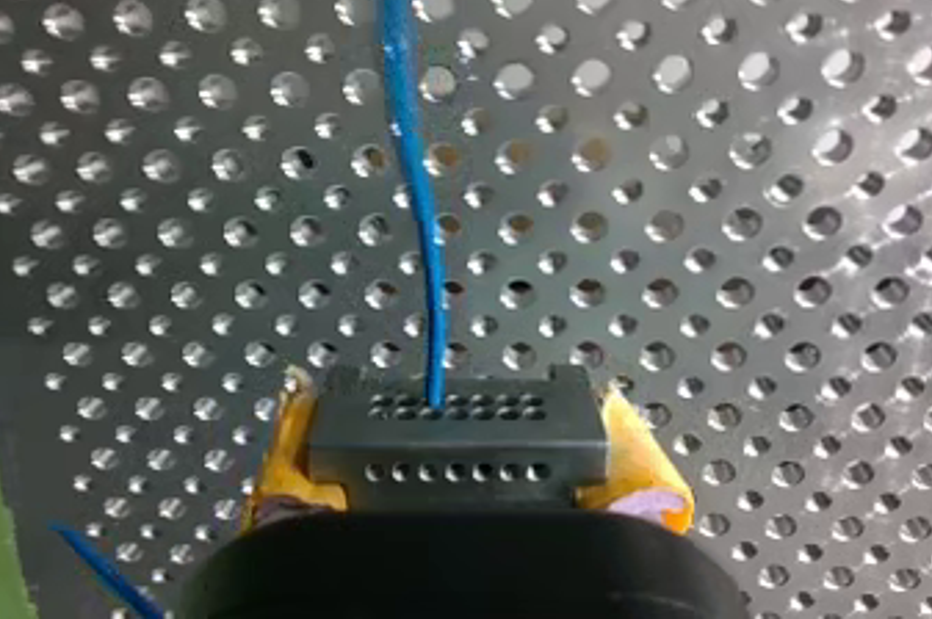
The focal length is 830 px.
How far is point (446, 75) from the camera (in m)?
0.217
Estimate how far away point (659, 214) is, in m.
0.228
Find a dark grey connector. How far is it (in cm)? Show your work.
Pixel: (463, 451)
Edges: (308, 437), (607, 437)
Size in the image = 607 − 308 = 299 px
Actual size ≈ 4.1 cm
Distance from the camera = focal length × actual size / size in the image = 830 × 4.1 / 299 = 11.4 cm
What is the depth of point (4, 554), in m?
0.308
